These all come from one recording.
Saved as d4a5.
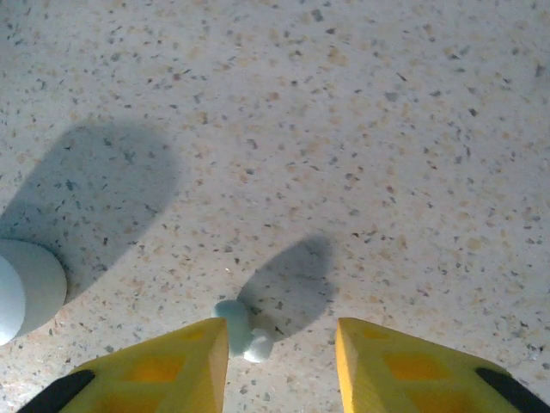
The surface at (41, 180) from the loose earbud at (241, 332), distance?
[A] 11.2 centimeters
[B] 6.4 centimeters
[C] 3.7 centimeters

A

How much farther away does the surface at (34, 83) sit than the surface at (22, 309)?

2.1 centimeters

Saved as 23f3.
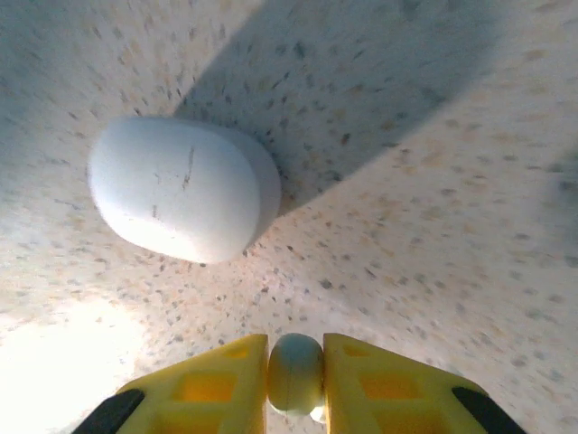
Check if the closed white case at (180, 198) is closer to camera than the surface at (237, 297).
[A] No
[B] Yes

B

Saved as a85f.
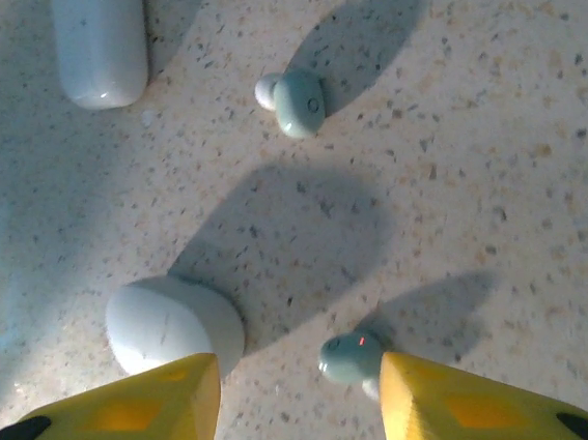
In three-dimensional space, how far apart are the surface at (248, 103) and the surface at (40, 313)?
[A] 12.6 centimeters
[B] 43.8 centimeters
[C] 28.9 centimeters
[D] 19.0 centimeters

D

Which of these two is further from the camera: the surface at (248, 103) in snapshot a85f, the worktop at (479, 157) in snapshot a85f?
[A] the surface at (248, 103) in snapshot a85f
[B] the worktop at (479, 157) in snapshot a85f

A

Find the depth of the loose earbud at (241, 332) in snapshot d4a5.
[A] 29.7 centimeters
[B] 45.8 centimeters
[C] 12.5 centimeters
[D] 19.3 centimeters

C

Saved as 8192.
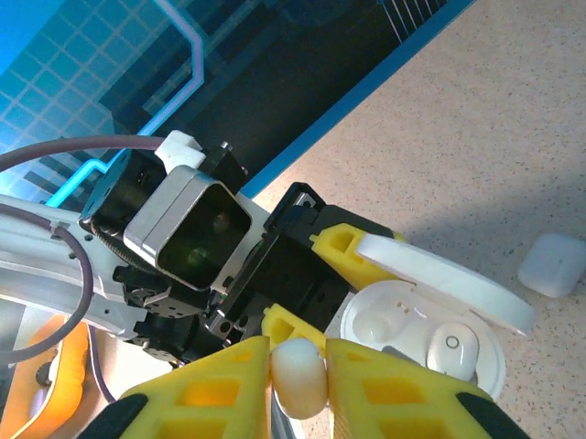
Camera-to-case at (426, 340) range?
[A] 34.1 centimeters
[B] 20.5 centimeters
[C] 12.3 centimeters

C

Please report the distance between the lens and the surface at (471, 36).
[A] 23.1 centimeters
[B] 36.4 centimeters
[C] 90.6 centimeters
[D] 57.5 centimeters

D

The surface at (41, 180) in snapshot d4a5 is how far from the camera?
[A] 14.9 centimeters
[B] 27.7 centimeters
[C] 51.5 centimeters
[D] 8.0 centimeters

A

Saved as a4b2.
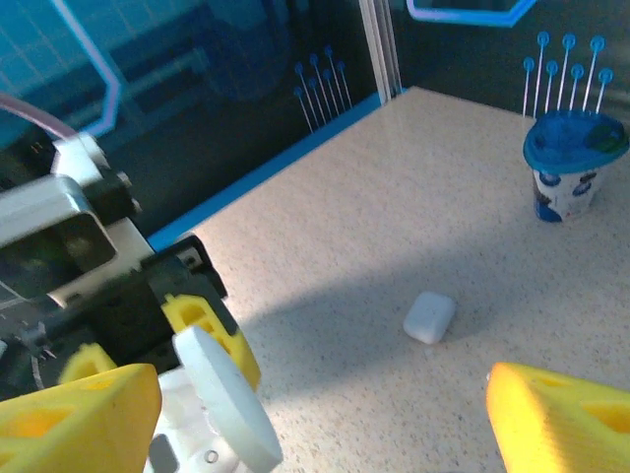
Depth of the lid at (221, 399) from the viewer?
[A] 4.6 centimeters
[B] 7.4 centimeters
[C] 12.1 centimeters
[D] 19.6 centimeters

C

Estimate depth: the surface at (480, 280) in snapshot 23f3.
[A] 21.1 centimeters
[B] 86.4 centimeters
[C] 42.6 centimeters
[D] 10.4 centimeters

D

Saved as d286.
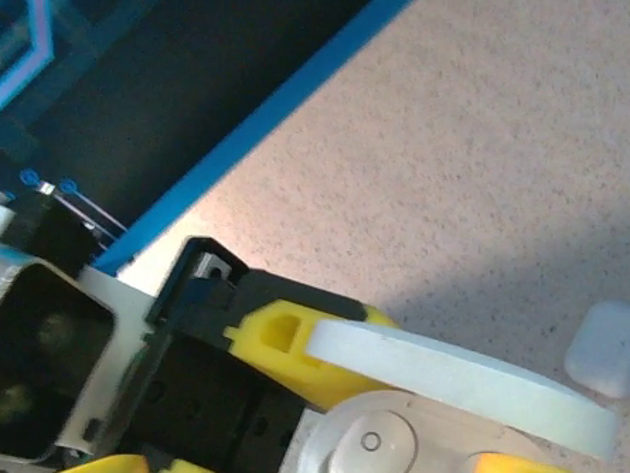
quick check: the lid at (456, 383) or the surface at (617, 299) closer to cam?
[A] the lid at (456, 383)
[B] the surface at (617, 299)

A

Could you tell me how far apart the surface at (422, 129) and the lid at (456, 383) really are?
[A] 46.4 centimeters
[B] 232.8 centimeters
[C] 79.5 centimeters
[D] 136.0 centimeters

A

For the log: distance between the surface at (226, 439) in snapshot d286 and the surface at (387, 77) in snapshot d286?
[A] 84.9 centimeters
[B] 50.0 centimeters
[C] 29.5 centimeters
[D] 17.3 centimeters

B

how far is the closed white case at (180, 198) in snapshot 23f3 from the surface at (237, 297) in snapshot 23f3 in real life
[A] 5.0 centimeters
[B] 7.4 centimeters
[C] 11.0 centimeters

A

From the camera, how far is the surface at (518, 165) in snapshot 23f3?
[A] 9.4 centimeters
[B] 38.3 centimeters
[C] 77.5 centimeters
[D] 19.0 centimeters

A

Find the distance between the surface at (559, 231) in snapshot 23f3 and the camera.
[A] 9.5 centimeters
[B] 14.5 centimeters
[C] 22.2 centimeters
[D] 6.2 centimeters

A

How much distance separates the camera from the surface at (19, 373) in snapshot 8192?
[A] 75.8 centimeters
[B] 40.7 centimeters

A

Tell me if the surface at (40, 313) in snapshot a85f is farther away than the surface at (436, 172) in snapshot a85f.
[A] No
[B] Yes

B

